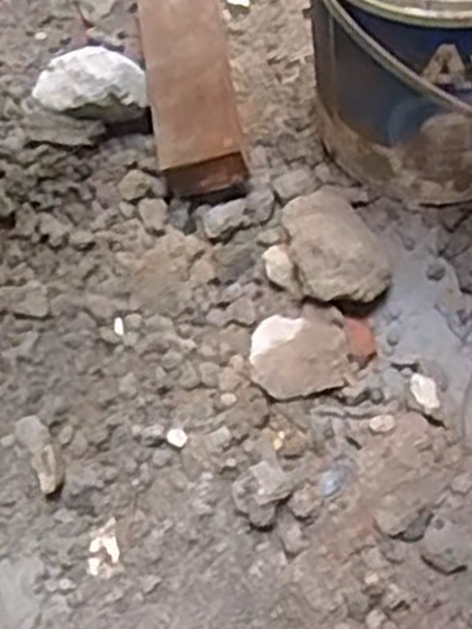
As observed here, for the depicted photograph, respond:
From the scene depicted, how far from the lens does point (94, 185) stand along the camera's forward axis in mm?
684

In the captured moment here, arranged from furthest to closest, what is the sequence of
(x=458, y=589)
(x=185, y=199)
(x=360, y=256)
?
(x=185, y=199), (x=360, y=256), (x=458, y=589)

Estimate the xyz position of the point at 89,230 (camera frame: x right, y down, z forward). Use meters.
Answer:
(-0.101, -0.058, 0.665)

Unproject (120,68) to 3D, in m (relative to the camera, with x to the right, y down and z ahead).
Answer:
(-0.082, -0.176, 0.679)

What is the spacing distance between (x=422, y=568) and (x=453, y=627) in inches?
1.44

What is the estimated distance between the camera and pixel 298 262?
0.609 metres

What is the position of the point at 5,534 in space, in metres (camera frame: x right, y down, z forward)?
(-0.141, 0.135, 0.601)

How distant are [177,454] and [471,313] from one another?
0.728 feet

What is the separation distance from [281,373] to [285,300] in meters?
0.064

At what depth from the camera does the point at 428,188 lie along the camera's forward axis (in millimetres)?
653

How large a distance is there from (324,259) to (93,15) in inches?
11.98

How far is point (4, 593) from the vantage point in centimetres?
58.2

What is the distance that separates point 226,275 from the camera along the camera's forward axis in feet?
2.152

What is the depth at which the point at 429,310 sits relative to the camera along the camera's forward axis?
64.4 cm

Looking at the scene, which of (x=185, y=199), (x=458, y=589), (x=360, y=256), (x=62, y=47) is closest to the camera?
(x=458, y=589)

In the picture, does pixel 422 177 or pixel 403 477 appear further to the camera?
pixel 422 177

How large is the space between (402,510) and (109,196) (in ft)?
0.986

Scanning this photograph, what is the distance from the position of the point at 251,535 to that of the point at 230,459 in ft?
0.155

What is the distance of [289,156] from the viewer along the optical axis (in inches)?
28.03

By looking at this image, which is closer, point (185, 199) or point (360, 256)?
point (360, 256)

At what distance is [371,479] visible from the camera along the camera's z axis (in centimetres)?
57.2

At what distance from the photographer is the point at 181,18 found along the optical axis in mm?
691

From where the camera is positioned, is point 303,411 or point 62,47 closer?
point 303,411
